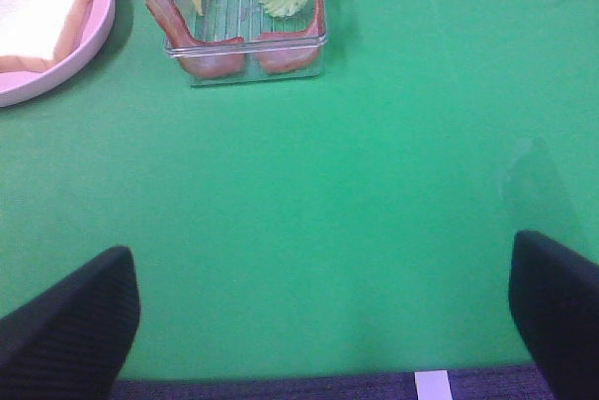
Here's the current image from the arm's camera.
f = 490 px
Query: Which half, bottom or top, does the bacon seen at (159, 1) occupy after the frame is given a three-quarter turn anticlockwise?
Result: top
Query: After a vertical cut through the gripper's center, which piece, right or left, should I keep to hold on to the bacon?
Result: left
